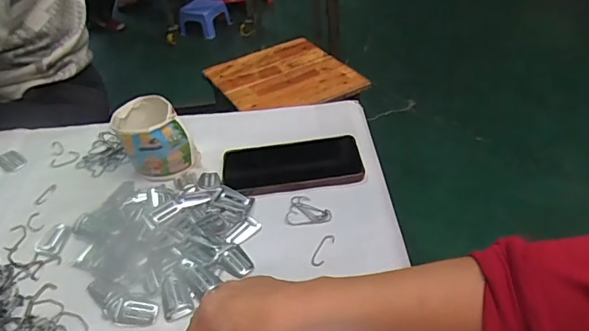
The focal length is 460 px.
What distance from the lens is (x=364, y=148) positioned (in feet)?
1.874

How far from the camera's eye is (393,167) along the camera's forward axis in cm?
161.7

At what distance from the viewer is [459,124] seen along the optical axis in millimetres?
1866

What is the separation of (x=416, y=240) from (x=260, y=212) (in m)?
0.974

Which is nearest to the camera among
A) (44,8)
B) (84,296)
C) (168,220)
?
(84,296)

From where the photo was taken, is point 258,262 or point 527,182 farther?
point 527,182

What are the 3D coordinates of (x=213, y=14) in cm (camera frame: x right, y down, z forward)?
(-48.7, -90.7, 274.1)

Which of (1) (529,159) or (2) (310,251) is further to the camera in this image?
(1) (529,159)

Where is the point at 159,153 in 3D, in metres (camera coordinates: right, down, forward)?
(-0.161, -0.014, 0.544)

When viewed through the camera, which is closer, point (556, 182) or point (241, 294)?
point (241, 294)

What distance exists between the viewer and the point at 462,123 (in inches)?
73.71

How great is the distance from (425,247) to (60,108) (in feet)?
3.398

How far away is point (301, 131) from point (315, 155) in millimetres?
48

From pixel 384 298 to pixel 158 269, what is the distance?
258 millimetres

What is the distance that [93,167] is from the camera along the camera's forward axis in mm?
608

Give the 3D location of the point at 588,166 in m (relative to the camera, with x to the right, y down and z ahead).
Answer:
(1.124, 0.004, 1.744)

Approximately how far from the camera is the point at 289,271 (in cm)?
45.0

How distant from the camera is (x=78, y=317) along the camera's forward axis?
42.7 centimetres

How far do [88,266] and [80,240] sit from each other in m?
0.044

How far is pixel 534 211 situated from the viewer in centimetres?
154.2

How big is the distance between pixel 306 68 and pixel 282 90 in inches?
3.75

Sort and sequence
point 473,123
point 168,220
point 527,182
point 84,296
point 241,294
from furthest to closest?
1. point 473,123
2. point 527,182
3. point 168,220
4. point 84,296
5. point 241,294

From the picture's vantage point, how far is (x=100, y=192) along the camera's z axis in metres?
0.566
